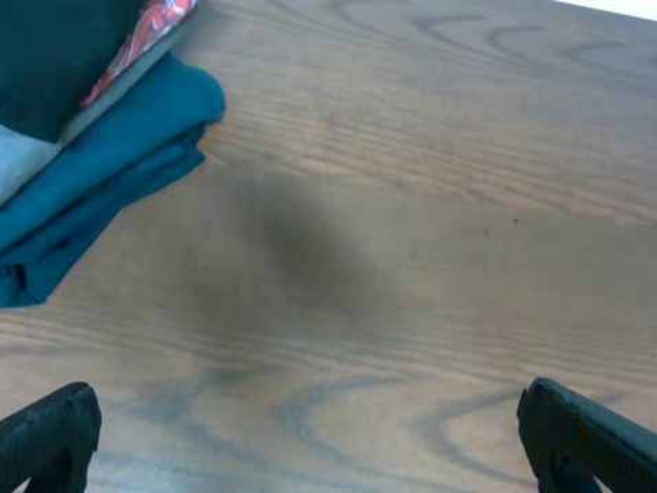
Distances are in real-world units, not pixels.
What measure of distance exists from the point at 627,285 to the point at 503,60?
294mm

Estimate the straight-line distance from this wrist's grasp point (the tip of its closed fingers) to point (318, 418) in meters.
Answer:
0.263

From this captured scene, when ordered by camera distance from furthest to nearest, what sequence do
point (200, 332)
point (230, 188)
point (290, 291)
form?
point (230, 188), point (290, 291), point (200, 332)

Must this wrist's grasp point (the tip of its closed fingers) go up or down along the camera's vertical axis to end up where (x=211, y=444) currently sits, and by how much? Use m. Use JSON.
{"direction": "down", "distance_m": 0.110}

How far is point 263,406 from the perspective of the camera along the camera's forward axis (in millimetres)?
336

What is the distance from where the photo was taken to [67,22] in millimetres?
262

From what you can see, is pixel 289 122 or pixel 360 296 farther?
pixel 289 122

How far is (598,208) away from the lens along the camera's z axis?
0.479 m

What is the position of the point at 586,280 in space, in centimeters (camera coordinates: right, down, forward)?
(25.0, 3.2, 43.9)

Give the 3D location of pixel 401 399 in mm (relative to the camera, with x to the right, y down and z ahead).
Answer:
(58, 122, 358)

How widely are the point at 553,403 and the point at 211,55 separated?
477mm

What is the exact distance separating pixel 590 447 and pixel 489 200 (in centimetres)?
40.6

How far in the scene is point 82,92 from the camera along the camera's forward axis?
0.935 feet

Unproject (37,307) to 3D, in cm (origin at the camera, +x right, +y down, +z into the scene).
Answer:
(-22.5, 4.7, 33.2)

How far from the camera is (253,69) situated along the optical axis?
46.9cm

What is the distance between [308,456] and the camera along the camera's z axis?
32.7 cm

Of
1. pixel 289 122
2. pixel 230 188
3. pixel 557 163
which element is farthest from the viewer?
pixel 557 163

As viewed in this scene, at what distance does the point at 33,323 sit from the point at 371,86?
1.289ft

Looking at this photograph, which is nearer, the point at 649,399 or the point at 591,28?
the point at 649,399

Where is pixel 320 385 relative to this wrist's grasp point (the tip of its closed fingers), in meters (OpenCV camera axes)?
(-0.001, 0.076, 0.255)

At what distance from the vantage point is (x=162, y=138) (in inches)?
14.41

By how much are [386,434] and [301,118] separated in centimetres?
30.6

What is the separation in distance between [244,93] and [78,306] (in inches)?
10.15

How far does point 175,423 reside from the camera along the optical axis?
1.046ft

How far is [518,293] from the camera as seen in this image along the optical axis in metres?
0.418

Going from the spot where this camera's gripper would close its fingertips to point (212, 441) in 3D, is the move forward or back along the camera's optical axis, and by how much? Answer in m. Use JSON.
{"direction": "forward", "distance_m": 0.224}
